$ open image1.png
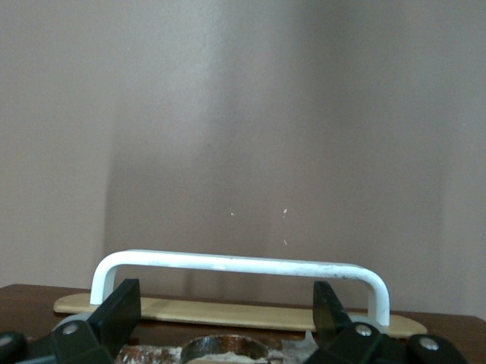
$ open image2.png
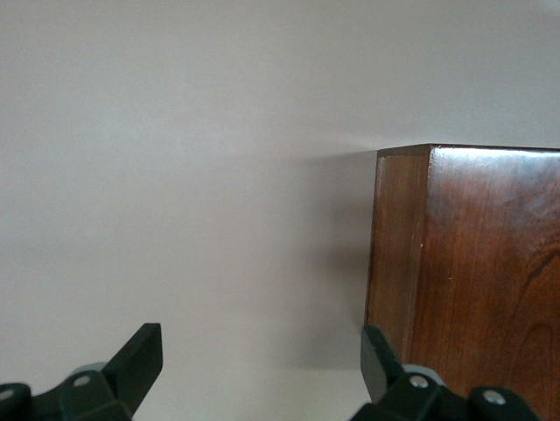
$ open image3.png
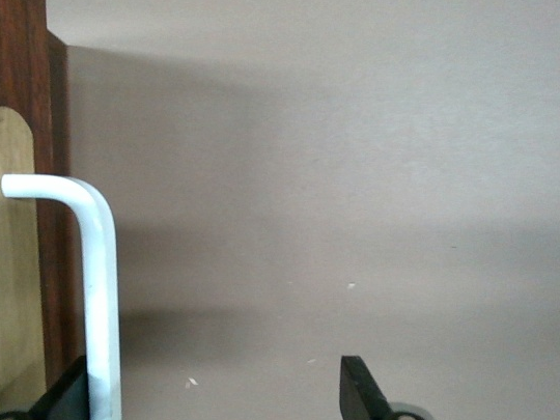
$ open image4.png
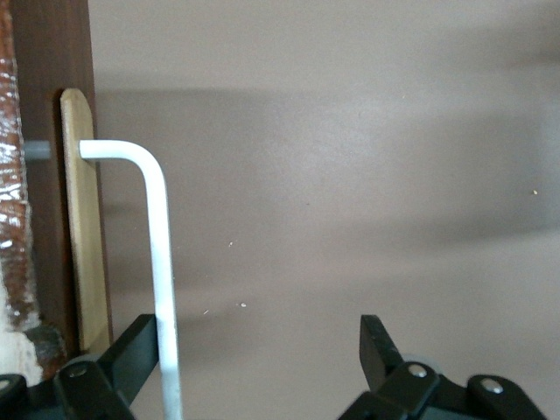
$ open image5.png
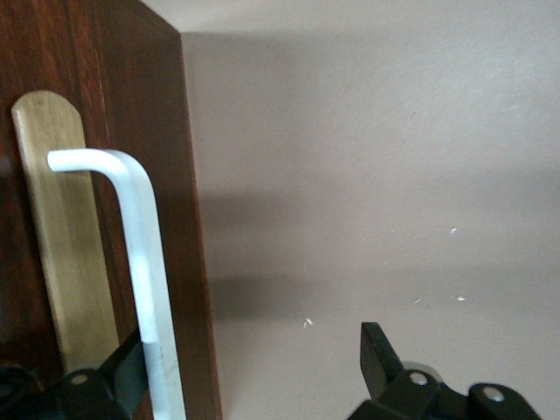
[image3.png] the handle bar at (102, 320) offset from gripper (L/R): Left by 4 cm.
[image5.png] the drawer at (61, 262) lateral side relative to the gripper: Left.
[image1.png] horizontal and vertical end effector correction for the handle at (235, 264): Right by 0 cm; up by 2 cm.
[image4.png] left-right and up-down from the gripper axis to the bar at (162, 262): Left by 4 cm; up by 5 cm.
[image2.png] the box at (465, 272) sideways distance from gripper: Right by 22 cm.
